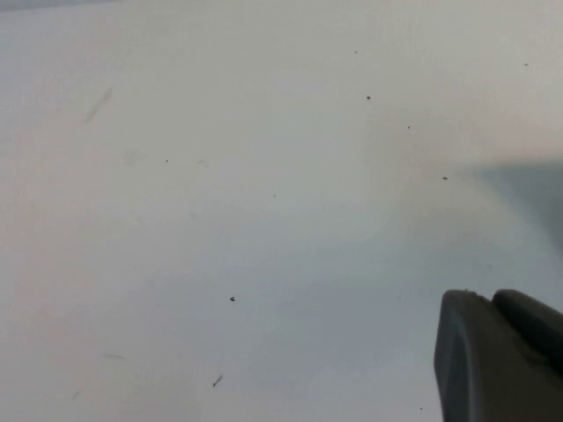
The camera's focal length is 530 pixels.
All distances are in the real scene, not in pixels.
Question: How far is the point at (549, 390) away from the point at (281, 369)?
Answer: 170 mm

Question: nearer the camera? the point at (549, 390) or the point at (281, 369)
Answer: the point at (549, 390)

Question: Work out whether the point at (359, 294) or the point at (485, 328) is the more distant one.
Answer: the point at (359, 294)

Question: Is the point at (537, 260) nearer than 100 mm to the camera or not? Return a boolean.
Answer: false

Question: distance camera the point at (555, 351)
Answer: 84 mm

Question: What's the camera depth reading for the point at (306, 363)?
Answer: 235 mm

